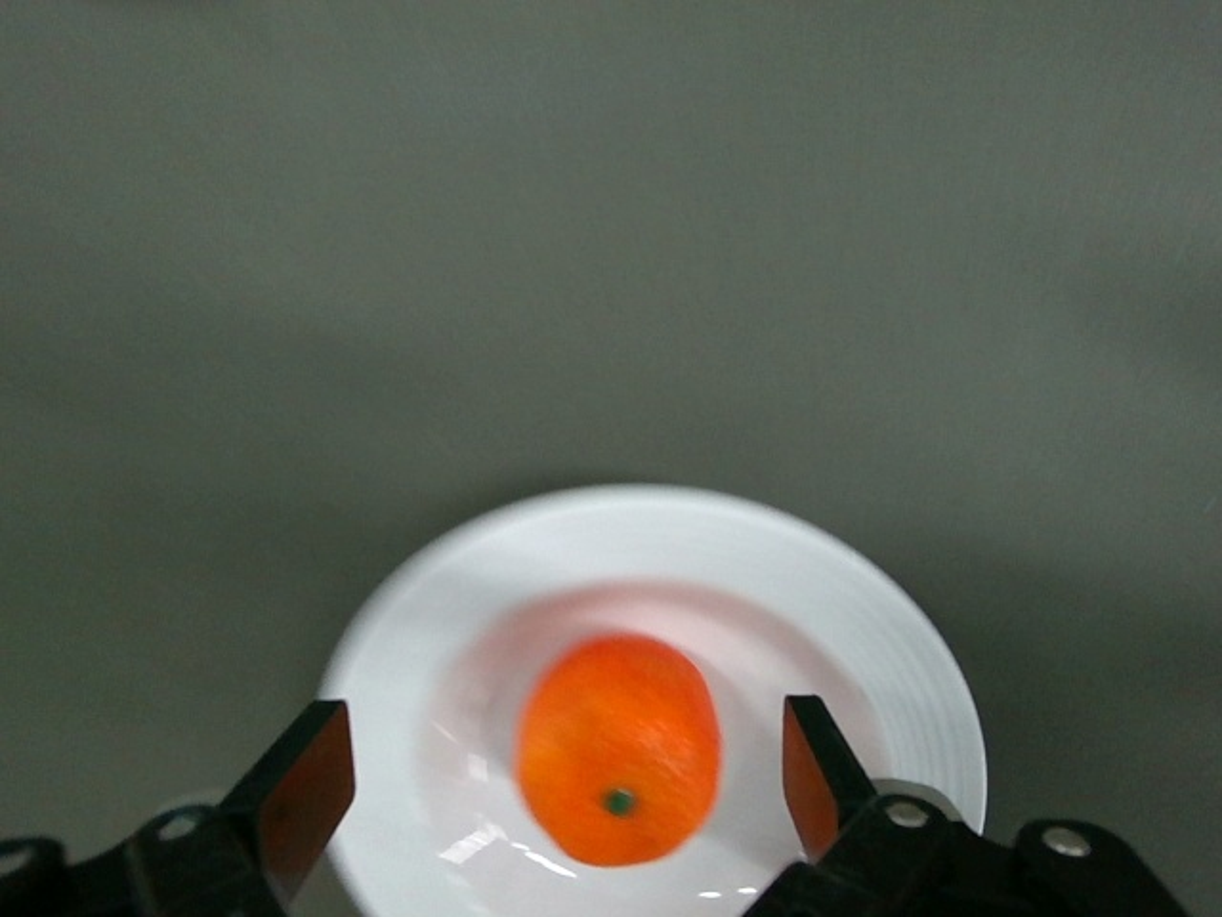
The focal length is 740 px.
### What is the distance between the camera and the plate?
232 millimeters

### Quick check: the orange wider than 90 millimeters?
no

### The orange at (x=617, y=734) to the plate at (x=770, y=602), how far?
63 millimeters

